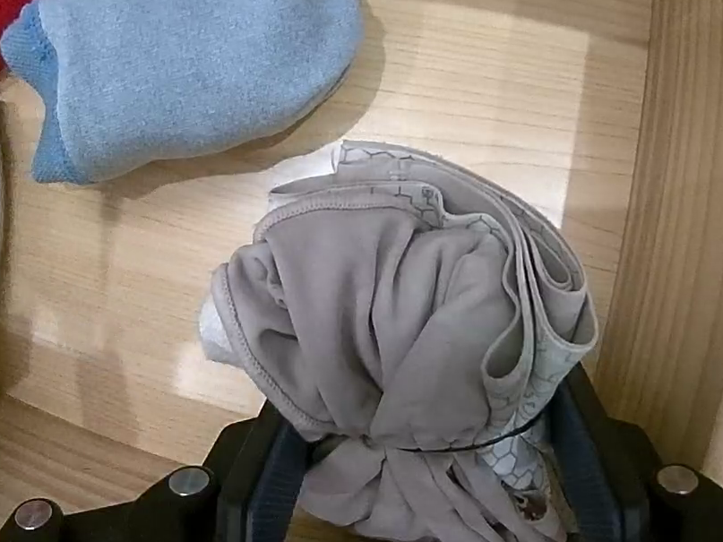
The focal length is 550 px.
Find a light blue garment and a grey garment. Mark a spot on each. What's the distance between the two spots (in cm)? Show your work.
Light blue garment: at (200, 43), depth ≈ 10.8 cm
Grey garment: at (408, 310), depth ≈ 9.0 cm
Difference in the image plane ≈ 7.2 cm
Depth difference = 10.8 - 9.0 = 1.8 cm
Straight-line distance = √(difference in the image plane² + depth difference²) = √(7.2² + 1.8²) = 7.4 cm
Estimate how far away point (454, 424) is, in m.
0.090
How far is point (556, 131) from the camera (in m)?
0.154
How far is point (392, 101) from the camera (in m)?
0.153
